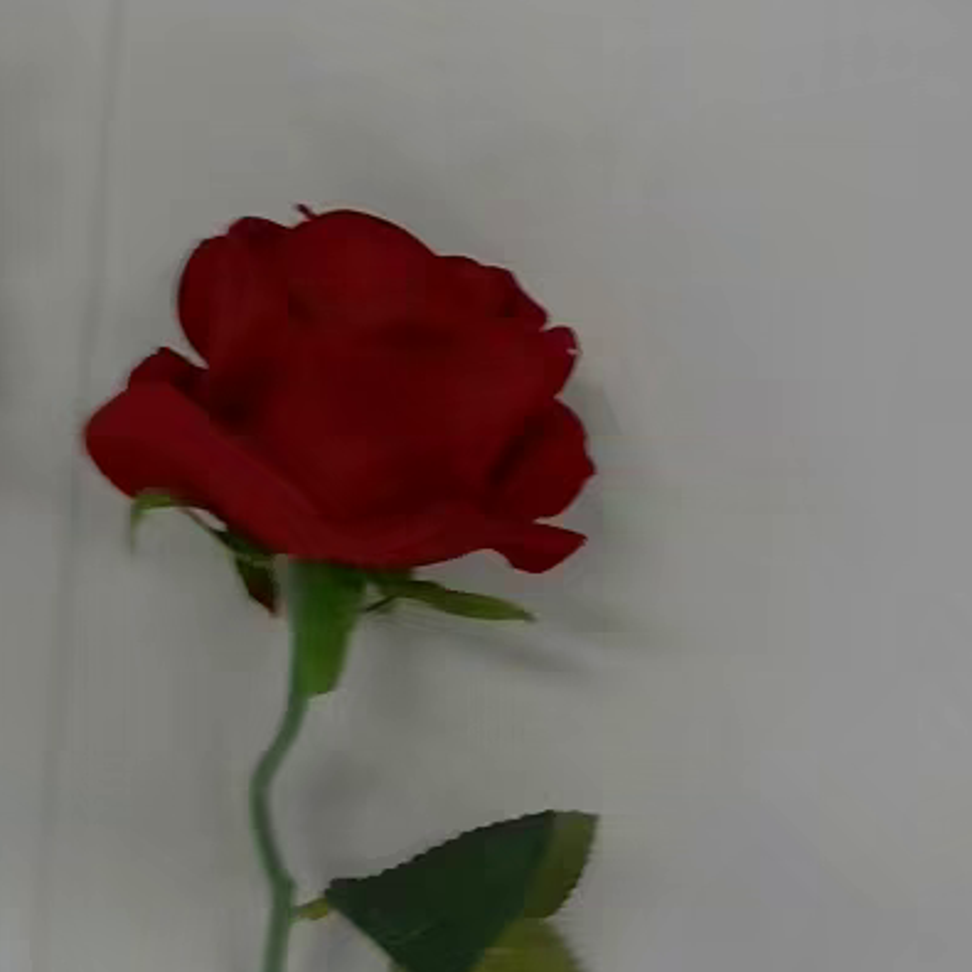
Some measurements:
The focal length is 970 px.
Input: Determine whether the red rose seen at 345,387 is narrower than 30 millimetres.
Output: no
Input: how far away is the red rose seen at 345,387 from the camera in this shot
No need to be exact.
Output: Close to 16 centimetres.
